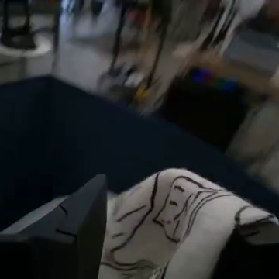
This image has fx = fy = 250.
Which horizontal and vertical shift centers the end effector on the white patterned garment at (x=177, y=213), in cm? -> right 1.3 and down 0.4
How far does the white patterned garment at (x=177, y=213) lie from the point of view of this shot, in cm? Digits only. -> 9.7
